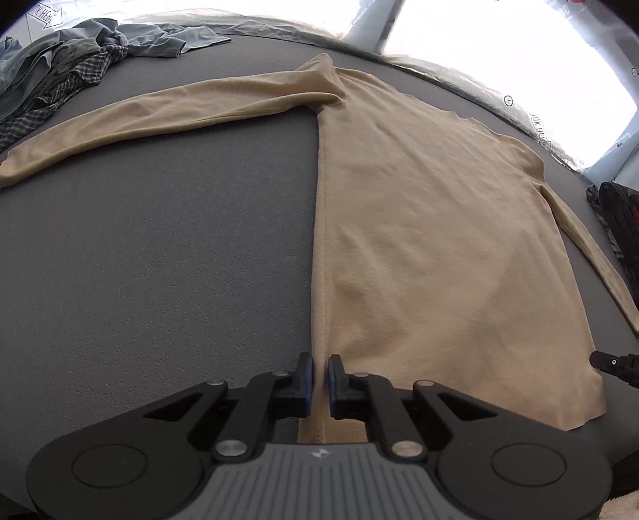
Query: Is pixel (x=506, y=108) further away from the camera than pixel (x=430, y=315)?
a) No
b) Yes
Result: b
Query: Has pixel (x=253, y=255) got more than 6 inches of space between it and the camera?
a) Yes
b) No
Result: a
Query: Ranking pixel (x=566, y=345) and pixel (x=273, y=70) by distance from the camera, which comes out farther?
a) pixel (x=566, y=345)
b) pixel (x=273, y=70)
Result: b
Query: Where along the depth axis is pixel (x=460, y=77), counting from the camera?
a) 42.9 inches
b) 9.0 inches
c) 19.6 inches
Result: c
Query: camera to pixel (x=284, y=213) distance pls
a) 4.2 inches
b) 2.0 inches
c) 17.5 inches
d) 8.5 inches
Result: d
